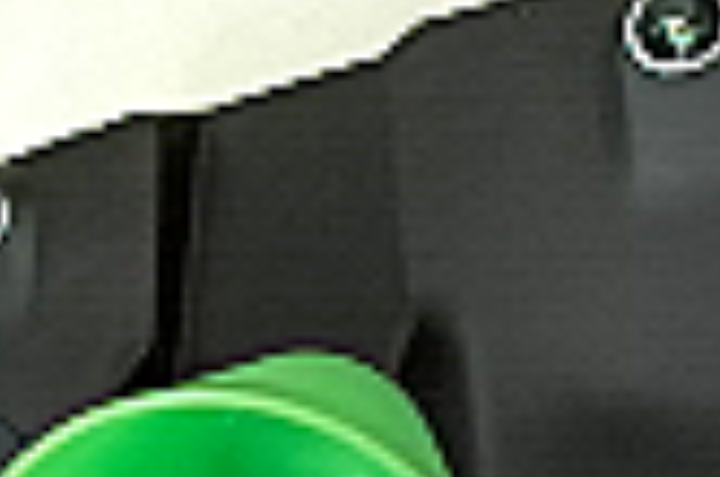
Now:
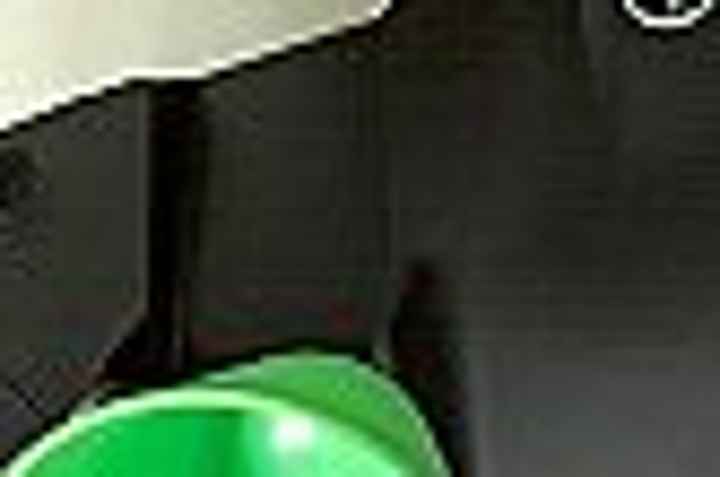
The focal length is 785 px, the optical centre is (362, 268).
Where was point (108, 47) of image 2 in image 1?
[113, 77]
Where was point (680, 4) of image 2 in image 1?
[689, 47]
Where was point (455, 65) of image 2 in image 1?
[461, 106]
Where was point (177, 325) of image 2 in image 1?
[183, 358]
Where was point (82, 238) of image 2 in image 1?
[87, 273]
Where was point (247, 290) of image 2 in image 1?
[252, 327]
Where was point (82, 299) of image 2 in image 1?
[87, 335]
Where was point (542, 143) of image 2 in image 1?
[549, 185]
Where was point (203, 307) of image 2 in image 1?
[209, 344]
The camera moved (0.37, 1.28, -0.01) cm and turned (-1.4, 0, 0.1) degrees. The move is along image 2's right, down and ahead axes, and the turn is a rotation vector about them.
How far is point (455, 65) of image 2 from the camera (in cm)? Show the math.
In image 1: (461, 106)
Lens distortion: small
Corrected for the turn = (461, 106) rotated by (1.4, 0, -0.1) degrees = (461, 86)
Disparity in y = 86 − 65 = 21 px
Pixels from centre = 86 − 268 = -182 px
Depth = (focal length × move down − pixels from centre × move ahead) / disparity = (785 × 1.28 − (-182) × (-0.01)) / 21 = (1004.8 − 1.82) / 21 = 1002.98 / 21 = 47.8 cm
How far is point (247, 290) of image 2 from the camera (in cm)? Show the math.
In image 1: (252, 327)
Lens distortion: small
Corrected for the turn = (252, 327) rotated by (1.4, 0, -0.1) degrees = (252, 308)
Disparity in y = 308 − 290 = 18 px
Pixels from centre = 308 − 268 = 40 px
Depth = (focal length × move down − pixels from centre × move ahead) / disparity = (785 × 1.28 − 40 × (-0.01)) / 18 = (1004.8 − (-0.4)) / 18 = 1005.2 / 18 = 55.8 cm
